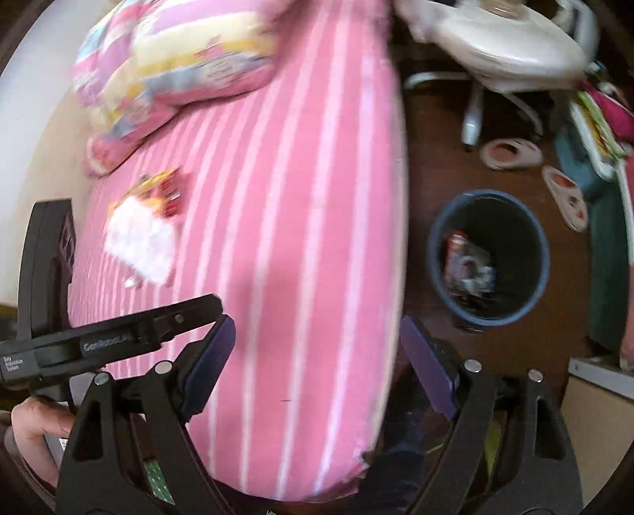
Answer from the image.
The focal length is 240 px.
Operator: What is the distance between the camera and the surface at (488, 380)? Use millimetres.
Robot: From where the picture was taken, the surface at (488, 380) is about 61 millimetres away.
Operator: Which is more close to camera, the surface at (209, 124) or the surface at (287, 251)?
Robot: In the comparison between the surface at (209, 124) and the surface at (287, 251), the closer to the camera is the surface at (287, 251).
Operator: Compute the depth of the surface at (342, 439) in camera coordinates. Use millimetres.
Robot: The surface at (342, 439) is at a depth of 287 millimetres.
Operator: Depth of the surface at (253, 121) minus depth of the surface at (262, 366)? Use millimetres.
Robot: The front-to-back separation from the surface at (262, 366) back to the surface at (253, 121) is 98 millimetres.
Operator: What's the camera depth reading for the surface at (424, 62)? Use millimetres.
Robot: The distance between the camera and the surface at (424, 62) comes out to 765 millimetres.
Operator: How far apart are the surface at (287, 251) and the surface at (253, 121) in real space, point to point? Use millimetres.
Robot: The distance of the surface at (287, 251) from the surface at (253, 121) is about 273 millimetres.
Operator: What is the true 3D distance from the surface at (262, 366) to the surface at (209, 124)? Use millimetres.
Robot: distance from the surface at (262, 366) to the surface at (209, 124) is roughly 508 millimetres
